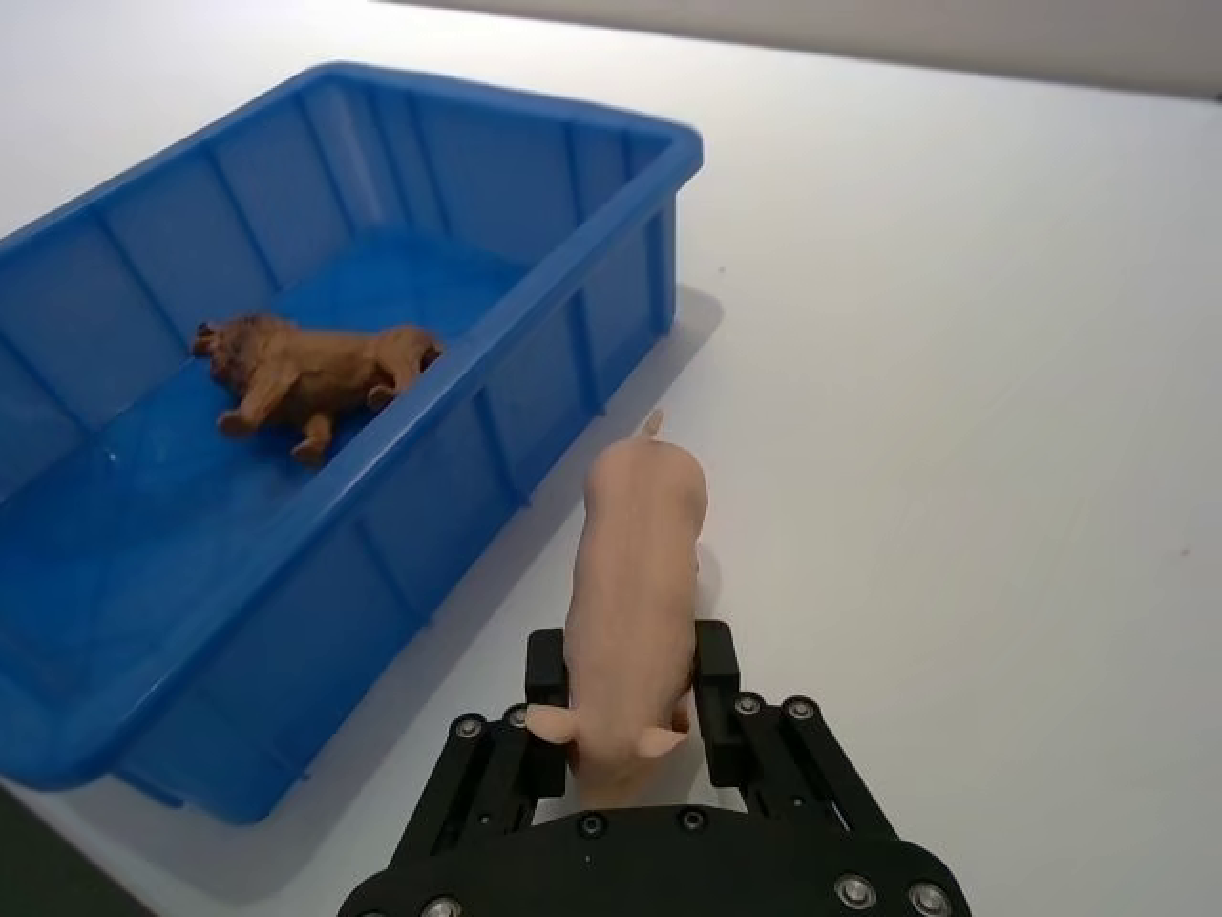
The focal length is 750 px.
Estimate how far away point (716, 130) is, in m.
0.40
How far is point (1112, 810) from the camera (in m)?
0.17
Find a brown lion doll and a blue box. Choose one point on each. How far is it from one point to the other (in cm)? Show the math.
Brown lion doll: at (314, 369), depth: about 25.1 cm
Blue box: at (478, 459), depth: about 20.5 cm
Difference in the image plane: about 7.0 cm
Depth difference = 25.1 - 20.5 = 4.6 cm
Straight-line distance = sqrt(difference in the image plane^2 + depth difference^2) = sqrt(7.0^2 + 4.6^2) = 8.4 cm
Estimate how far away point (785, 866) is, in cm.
10.1
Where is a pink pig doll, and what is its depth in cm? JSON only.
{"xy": [642, 554], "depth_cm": 16.6}
